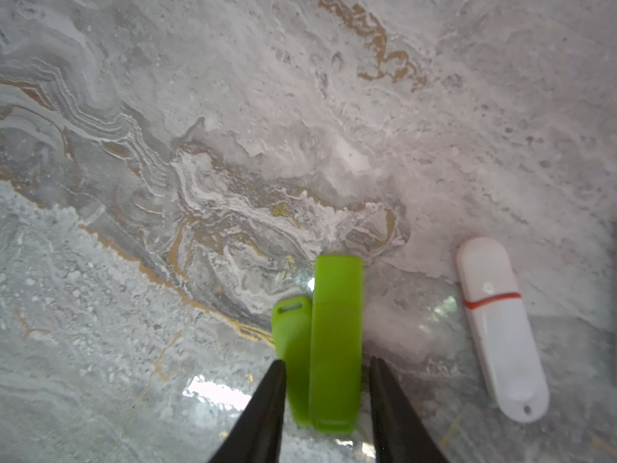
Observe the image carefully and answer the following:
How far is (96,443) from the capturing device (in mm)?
118

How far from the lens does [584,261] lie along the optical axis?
88 mm

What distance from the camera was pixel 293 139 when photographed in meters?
0.11

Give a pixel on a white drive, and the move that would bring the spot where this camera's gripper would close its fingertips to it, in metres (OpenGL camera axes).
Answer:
(501, 324), offset (0.059, 0.020, 0.011)

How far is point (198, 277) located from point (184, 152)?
0.05m

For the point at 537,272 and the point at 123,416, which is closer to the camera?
the point at 537,272

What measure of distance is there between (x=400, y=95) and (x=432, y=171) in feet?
0.10

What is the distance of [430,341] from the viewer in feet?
0.32

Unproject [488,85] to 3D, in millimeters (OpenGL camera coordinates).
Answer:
(70, 53, -96)

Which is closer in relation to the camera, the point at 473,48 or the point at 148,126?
the point at 473,48

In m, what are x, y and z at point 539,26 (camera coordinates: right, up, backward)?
(0.090, 0.074, -0.093)

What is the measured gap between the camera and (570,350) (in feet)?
0.29

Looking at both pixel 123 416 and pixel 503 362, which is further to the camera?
pixel 123 416

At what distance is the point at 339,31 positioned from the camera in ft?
0.35

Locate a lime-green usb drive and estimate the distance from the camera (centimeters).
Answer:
(336, 344), 9.1 centimeters

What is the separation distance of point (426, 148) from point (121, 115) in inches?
5.30

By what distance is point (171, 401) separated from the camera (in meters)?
0.11

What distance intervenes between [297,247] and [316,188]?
0.02 m

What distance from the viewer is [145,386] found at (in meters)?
0.12
